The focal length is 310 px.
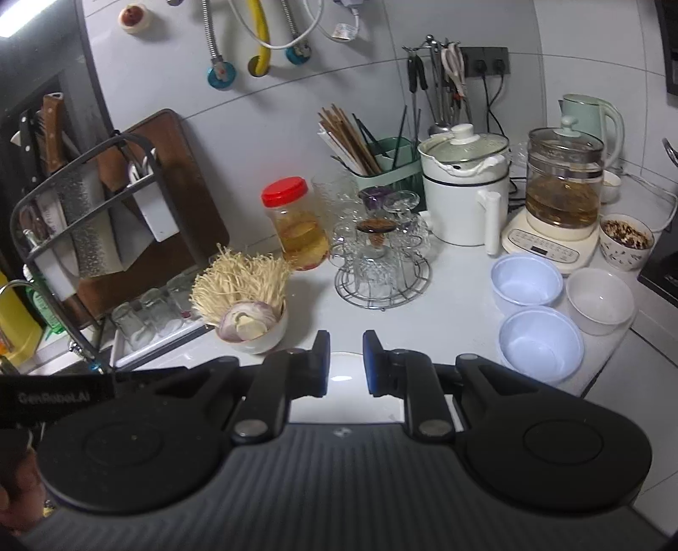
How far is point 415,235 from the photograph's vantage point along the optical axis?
1.640 feet

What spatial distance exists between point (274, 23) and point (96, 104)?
0.376 m

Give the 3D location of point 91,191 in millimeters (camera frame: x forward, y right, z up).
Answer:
(349, -376, 104)

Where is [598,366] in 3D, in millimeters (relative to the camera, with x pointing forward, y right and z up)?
(295, 336, -139)

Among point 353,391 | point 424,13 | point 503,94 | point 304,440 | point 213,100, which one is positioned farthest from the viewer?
point 503,94

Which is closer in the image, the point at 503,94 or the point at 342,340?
the point at 342,340

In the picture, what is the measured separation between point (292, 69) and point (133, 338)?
63.3 centimetres

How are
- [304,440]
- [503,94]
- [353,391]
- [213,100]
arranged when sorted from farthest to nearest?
[503,94] > [213,100] > [353,391] > [304,440]

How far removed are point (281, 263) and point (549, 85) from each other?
3.516 ft

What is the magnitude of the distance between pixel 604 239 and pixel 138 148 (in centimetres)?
79.6

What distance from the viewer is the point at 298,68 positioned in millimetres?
538

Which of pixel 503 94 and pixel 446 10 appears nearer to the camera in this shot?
pixel 446 10

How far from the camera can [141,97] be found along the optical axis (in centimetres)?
43.6

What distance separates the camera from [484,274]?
19.67 inches

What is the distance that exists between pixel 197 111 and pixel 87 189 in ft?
0.848

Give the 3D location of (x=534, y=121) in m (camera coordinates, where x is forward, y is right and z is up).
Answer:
(0.858, 0.656, 0.480)

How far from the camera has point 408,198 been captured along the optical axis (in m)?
0.495

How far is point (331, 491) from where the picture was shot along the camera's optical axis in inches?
1.57

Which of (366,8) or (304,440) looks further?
(366,8)

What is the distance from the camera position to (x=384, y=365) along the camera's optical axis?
0.328 feet

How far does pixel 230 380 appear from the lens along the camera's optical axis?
0.078 meters

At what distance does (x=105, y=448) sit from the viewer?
1.53 inches

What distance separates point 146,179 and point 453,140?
1.707 ft
